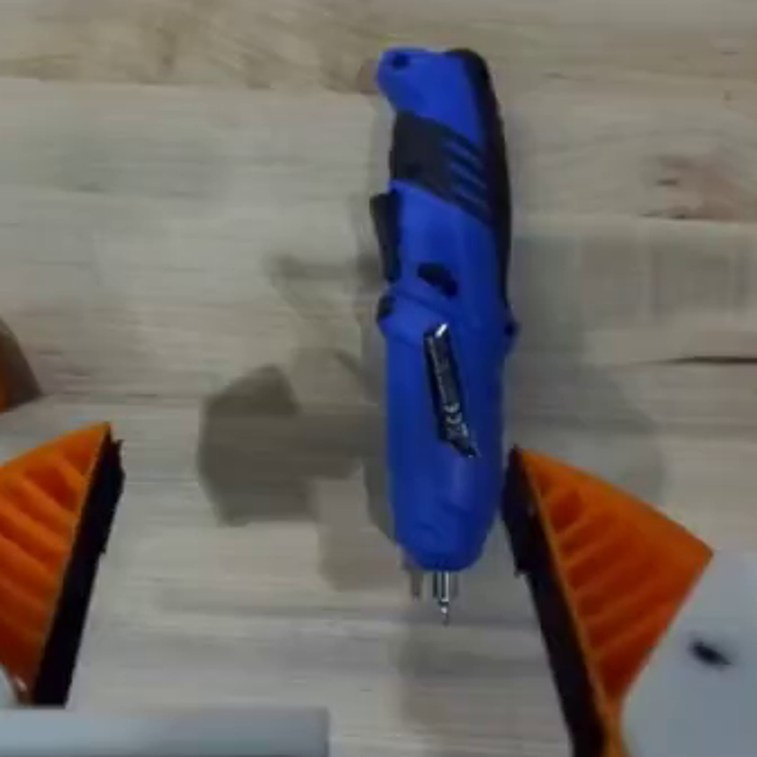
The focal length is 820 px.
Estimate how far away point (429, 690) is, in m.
0.370
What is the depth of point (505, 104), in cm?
34.9
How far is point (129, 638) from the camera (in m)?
0.371
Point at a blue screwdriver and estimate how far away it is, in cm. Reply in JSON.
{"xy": [442, 314], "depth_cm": 31.6}
